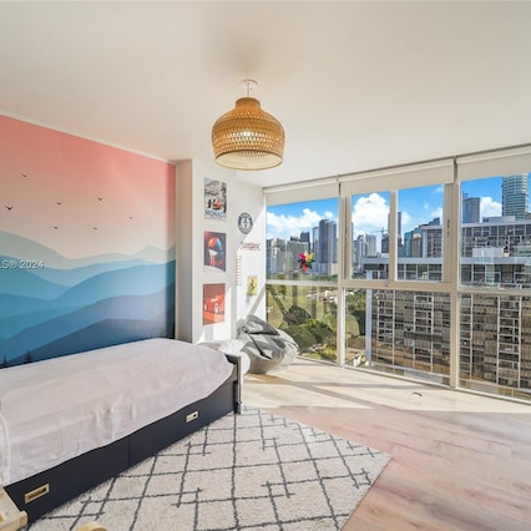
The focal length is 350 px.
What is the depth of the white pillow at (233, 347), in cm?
392.2
